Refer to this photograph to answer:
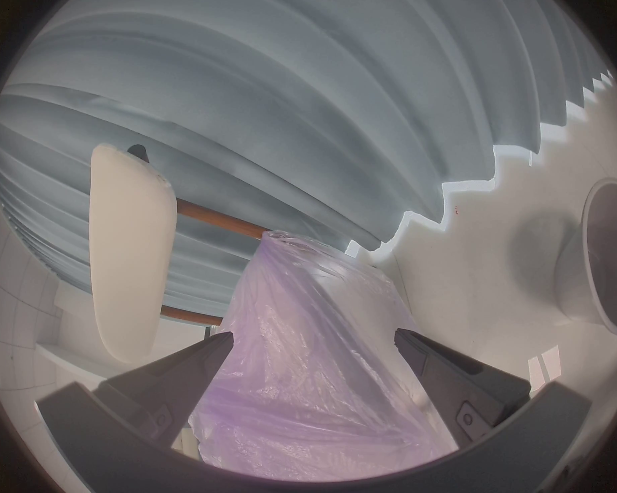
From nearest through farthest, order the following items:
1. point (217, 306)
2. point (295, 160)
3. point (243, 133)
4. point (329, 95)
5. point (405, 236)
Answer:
1. point (329, 95)
2. point (243, 133)
3. point (295, 160)
4. point (405, 236)
5. point (217, 306)

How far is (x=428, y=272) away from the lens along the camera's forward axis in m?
0.446

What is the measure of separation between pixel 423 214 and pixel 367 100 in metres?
0.368

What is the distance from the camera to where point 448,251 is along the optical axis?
0.414 meters

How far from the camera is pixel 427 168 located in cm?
37.0

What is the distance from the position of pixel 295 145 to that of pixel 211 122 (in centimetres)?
16.7

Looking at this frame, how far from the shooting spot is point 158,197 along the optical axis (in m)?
0.182

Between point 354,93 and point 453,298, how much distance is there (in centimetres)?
51.9

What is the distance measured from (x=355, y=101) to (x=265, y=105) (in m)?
0.170

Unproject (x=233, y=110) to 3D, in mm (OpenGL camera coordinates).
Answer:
(-136, 245, -248)

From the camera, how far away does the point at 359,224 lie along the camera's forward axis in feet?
1.650

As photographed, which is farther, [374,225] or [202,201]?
[374,225]

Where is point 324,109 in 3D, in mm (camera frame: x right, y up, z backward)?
(32, 270, -287)

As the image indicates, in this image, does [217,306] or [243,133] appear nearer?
[243,133]

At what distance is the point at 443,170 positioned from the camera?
400 mm

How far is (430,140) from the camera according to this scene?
1.086 feet

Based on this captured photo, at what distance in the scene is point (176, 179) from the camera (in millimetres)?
322

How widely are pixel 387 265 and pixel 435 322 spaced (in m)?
0.247

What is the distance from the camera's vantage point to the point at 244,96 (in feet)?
0.818

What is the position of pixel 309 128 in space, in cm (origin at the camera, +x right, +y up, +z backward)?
(0.1, 25.6, -33.1)

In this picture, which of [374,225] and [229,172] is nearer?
[229,172]

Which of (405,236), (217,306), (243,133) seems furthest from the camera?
(217,306)

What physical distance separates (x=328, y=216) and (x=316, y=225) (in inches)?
5.19
